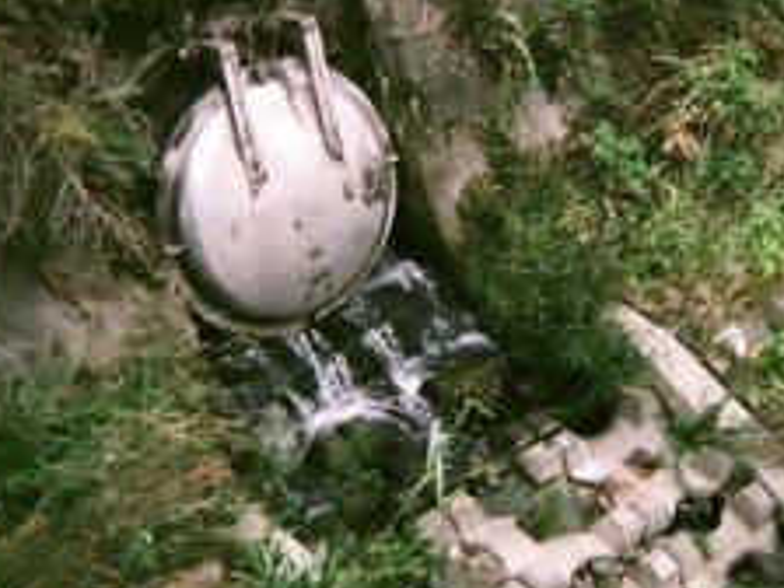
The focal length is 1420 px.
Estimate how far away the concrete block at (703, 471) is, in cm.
572.7
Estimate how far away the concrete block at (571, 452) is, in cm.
563.7
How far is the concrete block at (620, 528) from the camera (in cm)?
543.8
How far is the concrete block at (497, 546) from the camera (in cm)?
527.3
